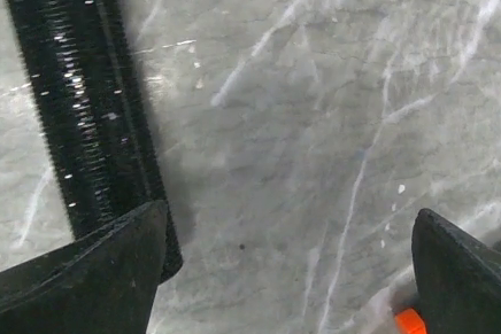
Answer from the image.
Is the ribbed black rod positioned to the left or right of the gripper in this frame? left
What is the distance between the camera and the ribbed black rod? about 0.18 meters
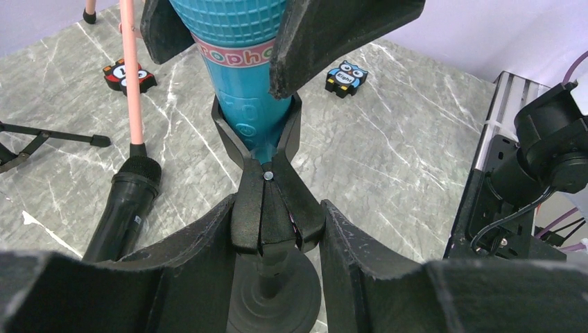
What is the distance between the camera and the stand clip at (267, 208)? about 0.13 meters
